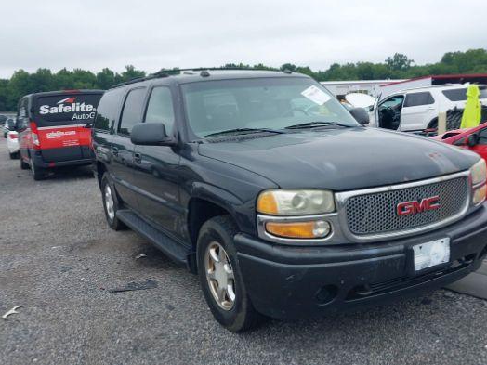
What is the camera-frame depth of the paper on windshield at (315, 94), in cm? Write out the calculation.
Edges: (306, 88), (326, 102)
True span across the line of sight ≈ 22.8 cm
Apparent span = √((326 − 306)² + (102 − 88)²) = 24 px
Focal length ≈ 470 px
Depth = focal length × true span / apparent span = 470 × 22.8 / 24 = 446.5 cm
